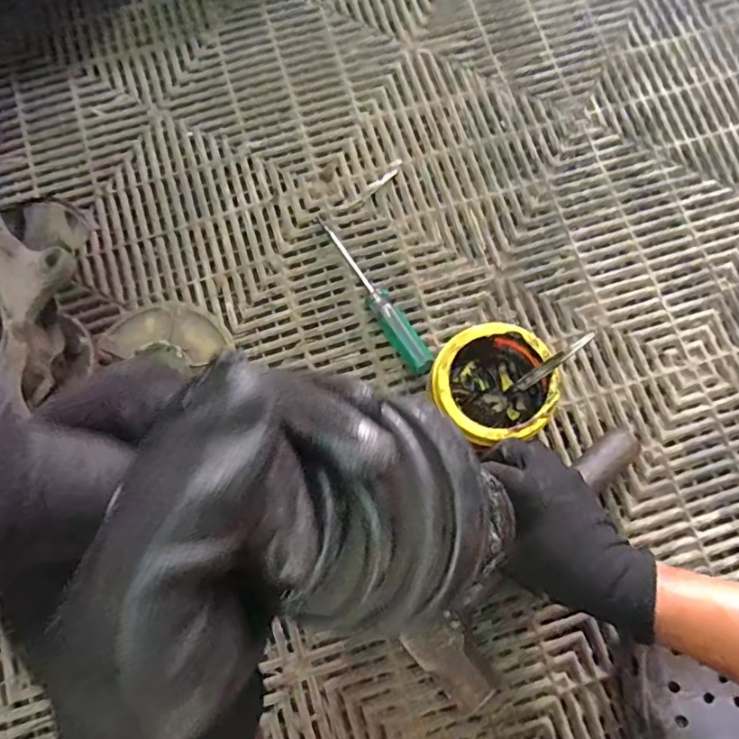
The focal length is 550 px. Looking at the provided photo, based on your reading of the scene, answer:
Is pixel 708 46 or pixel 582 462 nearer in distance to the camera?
pixel 582 462

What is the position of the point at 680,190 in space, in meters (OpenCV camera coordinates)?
(0.315, -0.181, 0.555)

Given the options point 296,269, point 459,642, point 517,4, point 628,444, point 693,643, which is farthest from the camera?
point 517,4

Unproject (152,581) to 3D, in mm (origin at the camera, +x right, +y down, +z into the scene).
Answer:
(-40, 40, 102)

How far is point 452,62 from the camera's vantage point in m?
0.586

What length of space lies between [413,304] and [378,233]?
8.0 centimetres

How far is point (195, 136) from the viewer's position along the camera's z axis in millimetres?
568

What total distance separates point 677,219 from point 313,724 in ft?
1.893

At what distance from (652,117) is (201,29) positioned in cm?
48.8

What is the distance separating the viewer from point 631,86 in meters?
0.578

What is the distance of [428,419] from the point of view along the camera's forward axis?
0.192m

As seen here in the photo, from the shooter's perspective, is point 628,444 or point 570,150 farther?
point 570,150

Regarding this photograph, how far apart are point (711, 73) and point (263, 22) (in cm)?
48.1

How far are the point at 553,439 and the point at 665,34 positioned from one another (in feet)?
1.494

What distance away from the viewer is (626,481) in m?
0.494

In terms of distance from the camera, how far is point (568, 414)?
0.509 meters

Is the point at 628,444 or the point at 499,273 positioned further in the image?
the point at 499,273

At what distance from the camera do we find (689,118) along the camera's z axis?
569mm

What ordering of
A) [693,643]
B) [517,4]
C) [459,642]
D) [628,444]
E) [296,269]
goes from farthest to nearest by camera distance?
[517,4] > [296,269] > [628,444] > [459,642] > [693,643]

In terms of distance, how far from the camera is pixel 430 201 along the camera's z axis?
21.75 inches

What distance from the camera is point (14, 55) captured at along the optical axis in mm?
578

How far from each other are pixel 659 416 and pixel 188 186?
0.511 meters

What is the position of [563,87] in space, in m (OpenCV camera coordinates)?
(0.204, -0.296, 0.576)
